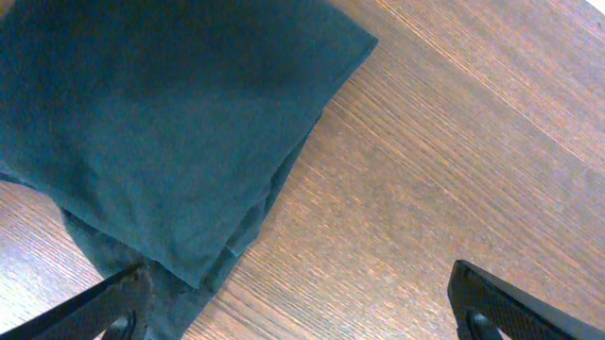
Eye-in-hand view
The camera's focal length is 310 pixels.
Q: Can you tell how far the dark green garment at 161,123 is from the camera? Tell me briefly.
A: It's roughly 21.1 cm from the lens.
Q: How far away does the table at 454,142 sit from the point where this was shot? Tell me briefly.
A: Looks like 25.7 cm.
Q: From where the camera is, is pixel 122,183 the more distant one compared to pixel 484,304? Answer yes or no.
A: Yes
